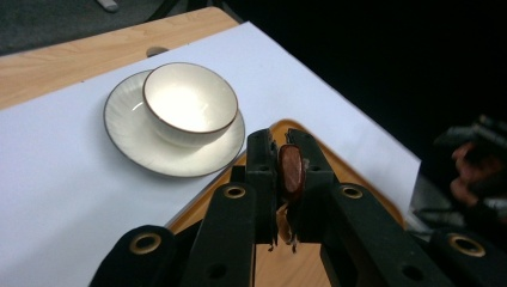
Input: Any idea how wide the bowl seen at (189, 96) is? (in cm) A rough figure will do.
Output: 11
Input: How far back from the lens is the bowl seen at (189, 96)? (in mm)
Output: 355
